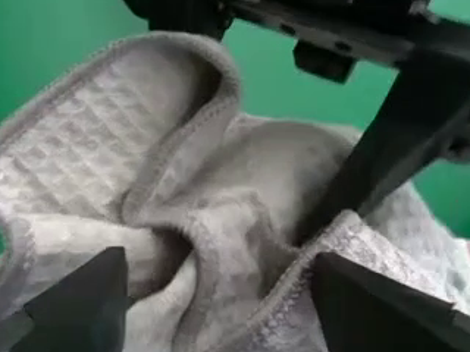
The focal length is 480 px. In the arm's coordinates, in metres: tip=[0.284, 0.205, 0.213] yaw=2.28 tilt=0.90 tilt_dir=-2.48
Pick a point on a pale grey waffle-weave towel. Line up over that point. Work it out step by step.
Pale grey waffle-weave towel: pixel (132, 163)
Going straight down, the gripper lands at: (218, 286)
Gap right in the picture ≈ -0.025 m
Gap up in the picture ≈ 0.044 m
Picture right, in the arm's axes = (cos(yaw), sin(yaw)) = (cos(2.28), sin(2.28)) = (-0.651, 0.759)
Picture up, in the arm's axes = (-sin(yaw), cos(yaw)) = (-0.759, -0.651)
Move = gap right × picture right + gap up × picture up = -0.025 × (-0.651, 0.759) + 0.044 × (-0.759, -0.651) = (-0.017, -0.048) m
Target = tip + move = (0.284, 0.205) + (-0.017, -0.048) = (0.267, 0.157) m
Length of the move = √((-0.017)² + (-0.048)²) = 0.051 m
Lined up before the move (within 0.02 m)? 0.051 ≥ 0.02, so no
